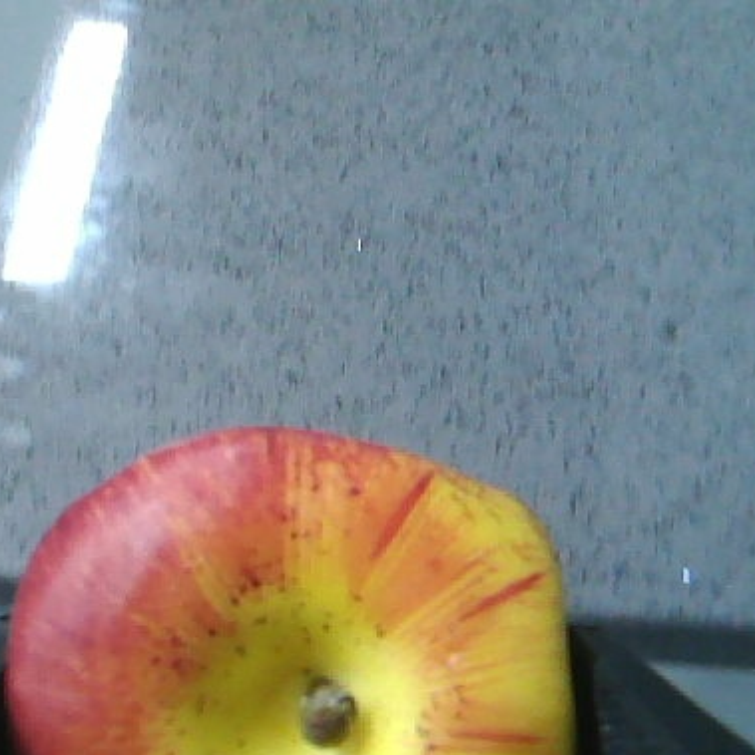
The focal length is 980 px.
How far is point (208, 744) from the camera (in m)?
0.096
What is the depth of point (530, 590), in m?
0.102
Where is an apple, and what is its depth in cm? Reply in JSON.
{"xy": [291, 686], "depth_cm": 10.0}
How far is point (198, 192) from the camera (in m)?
0.397
